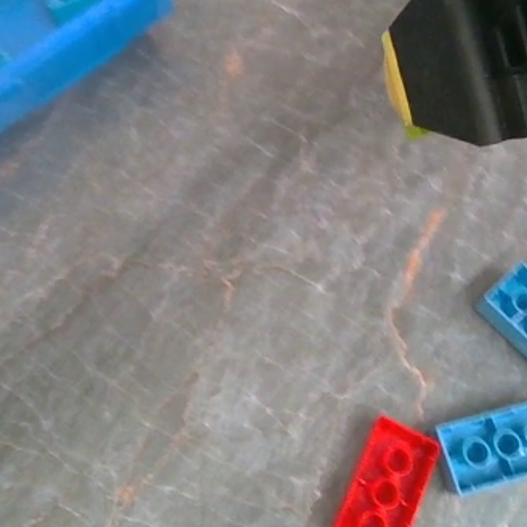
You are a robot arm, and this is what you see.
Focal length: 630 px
Q1. If every pixel's y were replaced by height minus y, which side would the red flat studded brick located at [383, 506] land on, right or left?
A1. right

Q2. Suppose something hits the red flat studded brick located at [383, 506] on the side next to the light blue flat brick located at [500, 444]. Does the red flat studded brick located at [383, 506] move right or left in the image?
A2. left

Q3. Scanning the camera image from right to left, does the light blue flat brick located at [500, 444] show up later than the gripper?
A3. no

